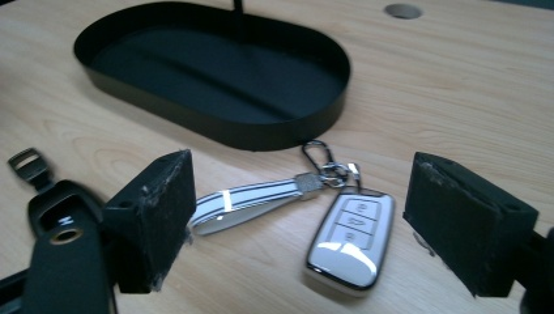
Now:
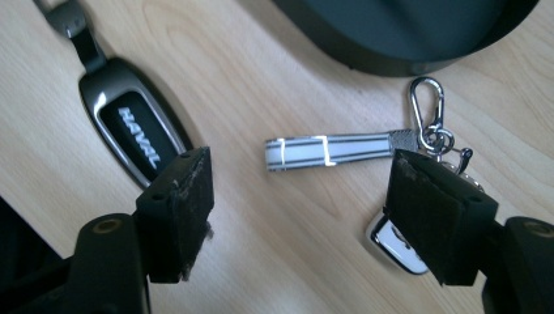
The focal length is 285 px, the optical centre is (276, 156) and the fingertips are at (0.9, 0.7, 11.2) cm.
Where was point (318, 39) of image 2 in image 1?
[222, 138]
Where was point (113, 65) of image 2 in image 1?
[61, 184]
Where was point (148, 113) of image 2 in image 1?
[86, 216]
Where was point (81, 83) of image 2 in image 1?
[31, 202]
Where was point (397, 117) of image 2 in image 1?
[301, 171]
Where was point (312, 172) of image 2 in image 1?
[239, 230]
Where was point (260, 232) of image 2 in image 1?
[196, 302]
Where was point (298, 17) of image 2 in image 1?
[204, 128]
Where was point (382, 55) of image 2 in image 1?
[261, 124]
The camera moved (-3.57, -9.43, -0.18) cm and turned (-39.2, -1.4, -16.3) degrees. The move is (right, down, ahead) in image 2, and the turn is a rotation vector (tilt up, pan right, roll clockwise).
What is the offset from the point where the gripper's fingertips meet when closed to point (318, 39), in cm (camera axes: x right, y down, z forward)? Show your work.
Match in image 1: (222, 138)
Lens distortion: small
Corrected for the turn = (222, 138) rotated by (39.2, 1.4, 16.3) degrees = (256, -127)
Parallax in y = -127 - 39 = -166 px
Pixels from centre = -127 - 156 = -283 px
Depth = (focal length * move down - pixels from centre * move ahead) / parallax = (285 * (-9.43) - (-283) * (-0.18)) / (-166) = (-2687.55 - 50.94) / (-166) = -2738.49 / (-166) = 16.5 cm
Right of the camera = (x - centre x) * depth / focal length = (318 - 276) * 16.5 / 285 = 2.4 cm
Down from the camera = (y - centre y) * depth / focal length = (39 - 156) * 16.5 / 285 = -6.8 cm
From the fingertips = (right, down, depth) - fingertips = (2.4, -6.8, 16.5) - (0.9, 0.7, 11.2) = (1.5, -7.5, 5.3) cm
Is that point where the fingertips would close? no
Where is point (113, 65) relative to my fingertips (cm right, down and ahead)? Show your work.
Match in image 1: (61, 184)
Lens distortion: small
Corrected for the turn = (61, 184) rotated by (39.2, 1.4, 16.3) degrees = (45, -116)
Parallax in y = -116 - 65 = -181 px
Pixels from centre = -116 - 156 = -272 px
Depth = (focal length * move down - pixels from centre * move ahead) / parallax = (285 * (-9.43) - (-272) * (-0.18)) / (-181) = (-2687.55 - 48.96) / (-181) = -2736.51 / (-181) = 15.1 cm
Right of the camera = (x - centre x) * depth / focal length = (113 - 276) * 15.1 / 285 = -8.6 cm
Down from the camera = (y - centre y) * depth / focal length = (65 - 156) * 15.1 / 285 = -4.8 cm
From the fingertips = (right, down, depth) - fingertips = (-8.6, -4.8, 15.1) - (0.9, 0.7, 11.2) = (-9.5, -5.5, 3.9) cm
Is that point where the fingertips would close? no
